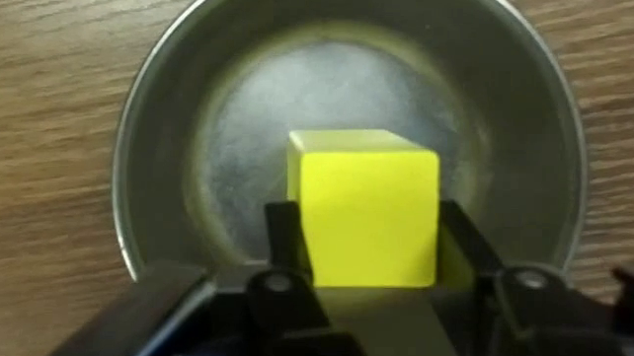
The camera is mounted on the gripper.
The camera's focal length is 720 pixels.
Could you estimate how far the spot at pixel (633, 249) is from the camera?
1. 240mm
2. 498mm
3. 1031mm
4. 2135mm
=> 1.
How much greater is the camera distance to the spot at pixel (604, 173) than to the spot at pixel (372, 207)?
1. 77mm
2. 38mm
3. 155mm
4. 311mm
=> 1.
which one is more distant the spot at pixel (571, 220) or the spot at pixel (68, 334)
1. the spot at pixel (571, 220)
2. the spot at pixel (68, 334)
=> 2.
From the camera, how far is the spot at pixel (552, 7)?
1. 114mm
2. 229mm
=> 2.
If you measured straight from the spot at pixel (68, 334) to the spot at pixel (604, 173) with a ruler, what would you get?
1. 184mm
2. 60mm
3. 105mm
4. 323mm
=> 1.
what is distance of the spot at pixel (447, 280) to the camera
1. 369mm
2. 565mm
3. 158mm
4. 241mm
=> 3.
So how far is the spot at pixel (571, 220) from the spot at pixel (552, 7)?
1. 74mm
2. 181mm
3. 282mm
4. 116mm
=> 1.
